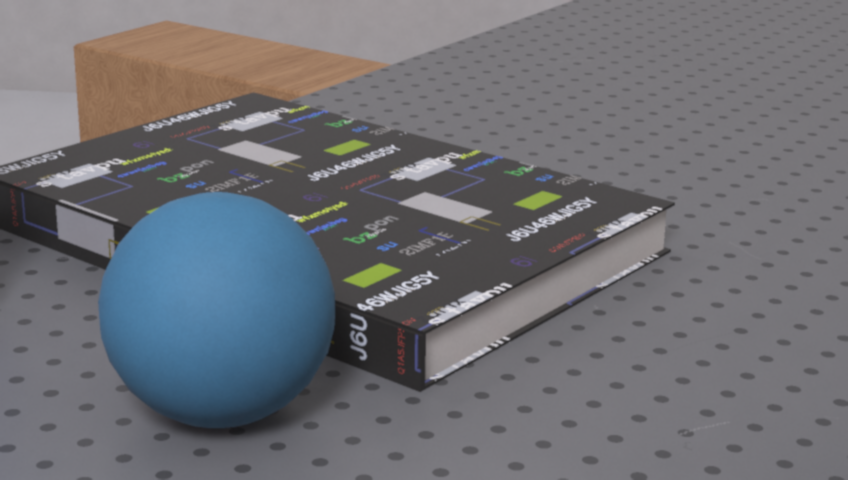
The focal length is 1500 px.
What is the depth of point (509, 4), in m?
2.964
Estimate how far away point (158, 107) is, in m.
2.270
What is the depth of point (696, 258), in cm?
47.4
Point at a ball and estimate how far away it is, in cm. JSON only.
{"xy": [216, 310], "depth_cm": 33.4}
